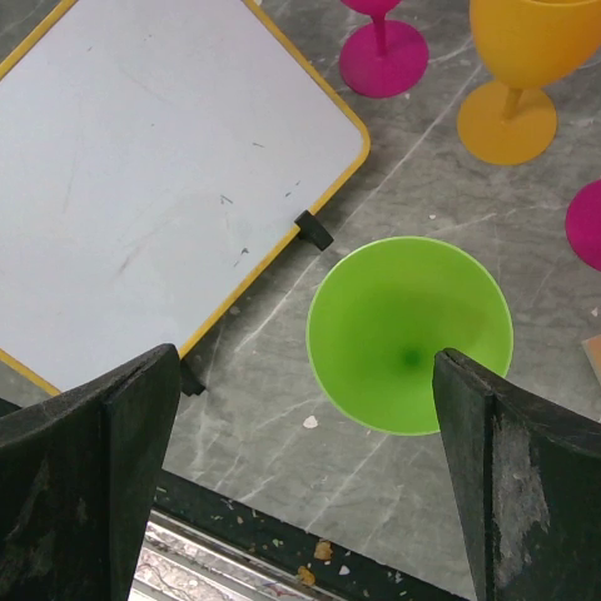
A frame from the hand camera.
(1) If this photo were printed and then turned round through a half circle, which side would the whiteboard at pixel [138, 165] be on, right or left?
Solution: right
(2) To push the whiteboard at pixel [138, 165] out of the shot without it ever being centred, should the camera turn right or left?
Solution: right
